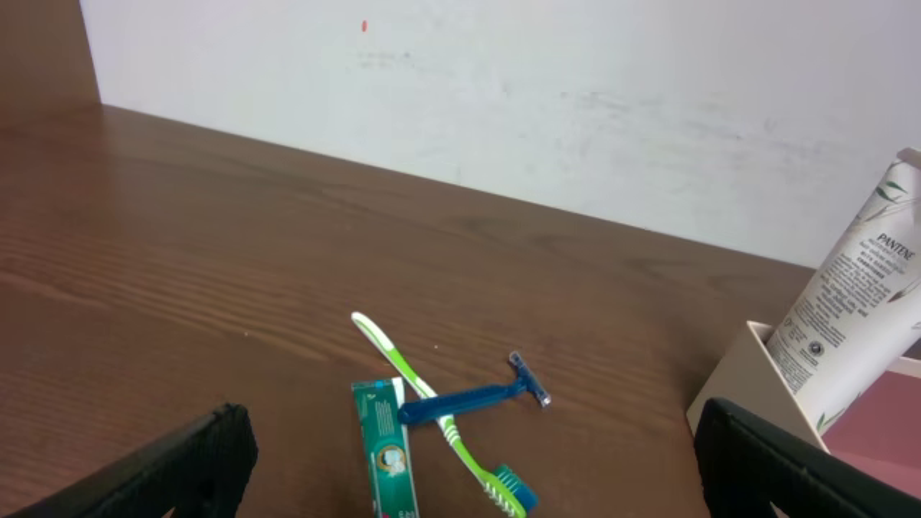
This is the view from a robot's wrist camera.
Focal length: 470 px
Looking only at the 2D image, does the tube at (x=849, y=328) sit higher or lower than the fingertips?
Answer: Higher.
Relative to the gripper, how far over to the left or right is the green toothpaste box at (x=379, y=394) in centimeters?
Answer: Left 5.3 centimetres.
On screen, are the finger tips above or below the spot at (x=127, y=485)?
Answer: Above.
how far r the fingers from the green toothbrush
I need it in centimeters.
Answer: 18.9 centimetres.
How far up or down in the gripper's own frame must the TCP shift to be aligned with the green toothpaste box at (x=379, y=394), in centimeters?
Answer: Down 13.3 centimetres.
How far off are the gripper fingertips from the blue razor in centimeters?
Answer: 20.0 centimetres.
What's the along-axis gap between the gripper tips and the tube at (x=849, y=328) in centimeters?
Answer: 13.2 centimetres.
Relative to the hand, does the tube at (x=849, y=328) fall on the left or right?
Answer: Right.
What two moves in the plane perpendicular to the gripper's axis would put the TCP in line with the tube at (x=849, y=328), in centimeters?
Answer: Right 20.2 centimetres and down 6.7 centimetres.
